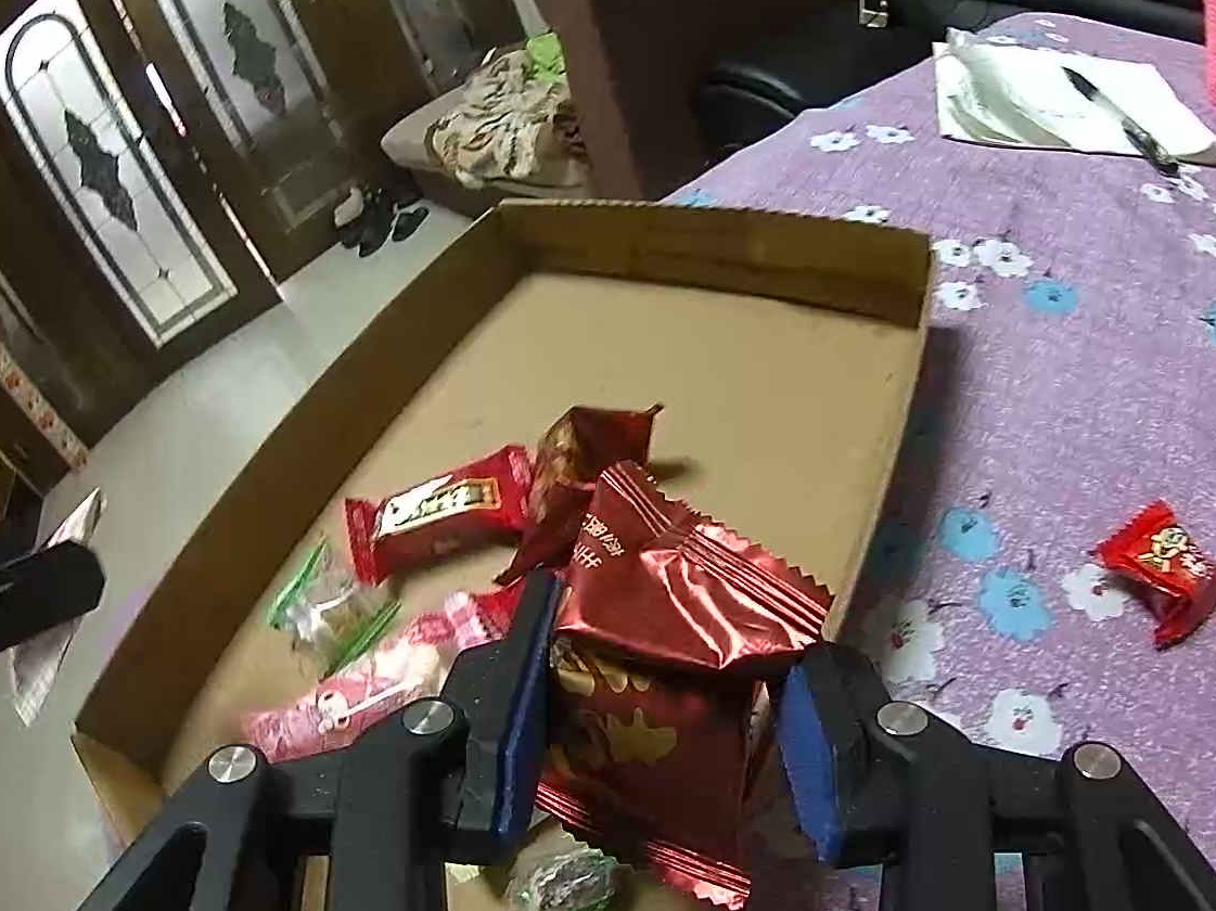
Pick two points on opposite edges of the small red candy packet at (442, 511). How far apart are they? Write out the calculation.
True size ≈ 2.5 cm
Opposite edges: (431, 478), (455, 550)
Apparent size = √((455 − 431)² + (550 − 478)²) = 76 px
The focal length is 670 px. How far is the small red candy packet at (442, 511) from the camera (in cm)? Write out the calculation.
Depth = focal length × true size / apparent size = 670 × 2.5 / 76 = 22.0 cm
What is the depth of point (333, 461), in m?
0.246
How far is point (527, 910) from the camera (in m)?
0.121
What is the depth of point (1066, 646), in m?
0.144
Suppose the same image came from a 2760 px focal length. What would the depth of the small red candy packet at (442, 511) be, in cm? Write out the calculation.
Depth = focal length × true size / apparent size = 2760 × 2.5 / 76 = 90.8 cm
